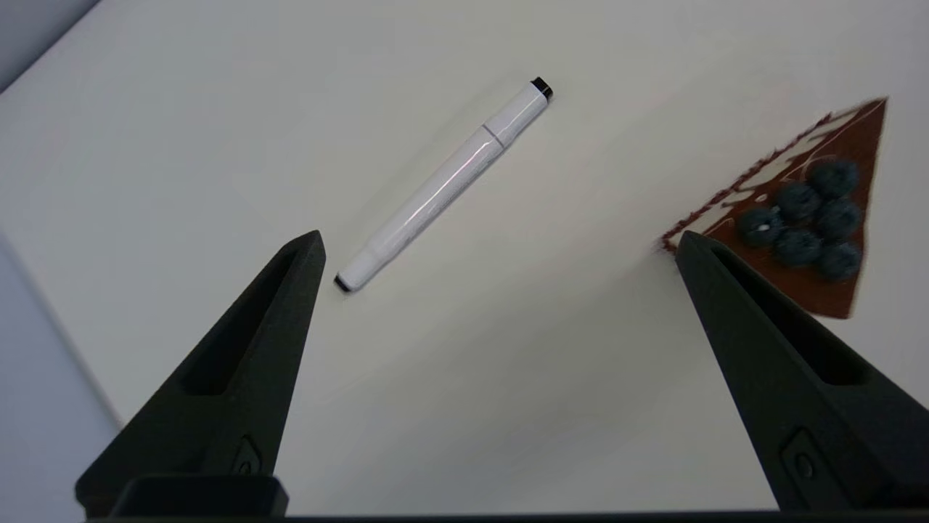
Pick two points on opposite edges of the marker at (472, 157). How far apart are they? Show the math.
Actual span ≈ 15.5 cm
Edge pixels: (342, 289), (546, 84)
Span in pixels = sqrt((546 - 342)^2 + (289 - 84)^2) = 289 px
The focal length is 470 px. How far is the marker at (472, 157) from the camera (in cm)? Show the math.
Distance = focal length * actual span / span in pixels = 470 * 15.5 / 289 = 25.2 cm
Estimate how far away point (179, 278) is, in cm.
29.1
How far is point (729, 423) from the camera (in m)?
0.24
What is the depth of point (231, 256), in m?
0.28
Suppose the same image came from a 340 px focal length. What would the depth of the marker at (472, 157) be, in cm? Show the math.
Distance = focal length * actual span / span in pixels = 340 * 15.5 / 289 = 18.2 cm
